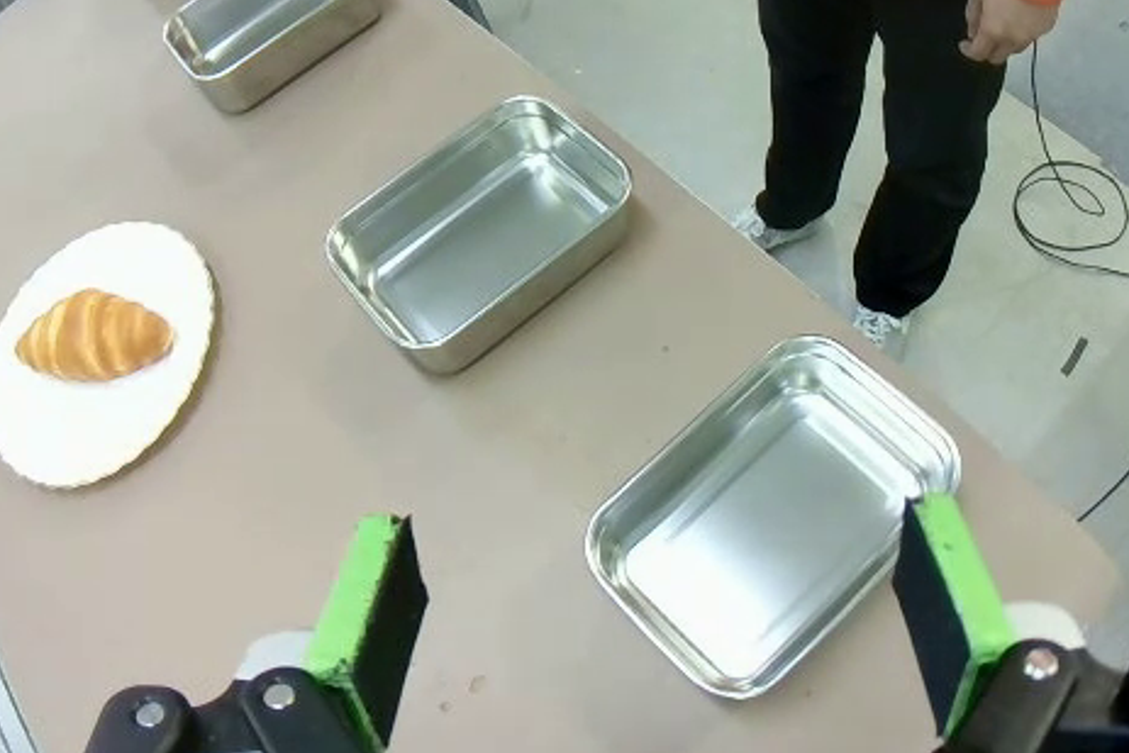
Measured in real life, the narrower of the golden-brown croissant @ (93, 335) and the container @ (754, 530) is the golden-brown croissant.
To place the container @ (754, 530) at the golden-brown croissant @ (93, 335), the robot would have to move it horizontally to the left in the image.
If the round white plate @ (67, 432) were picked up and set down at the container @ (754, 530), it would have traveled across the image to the right.
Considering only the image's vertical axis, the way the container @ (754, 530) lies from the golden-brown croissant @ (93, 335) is down.
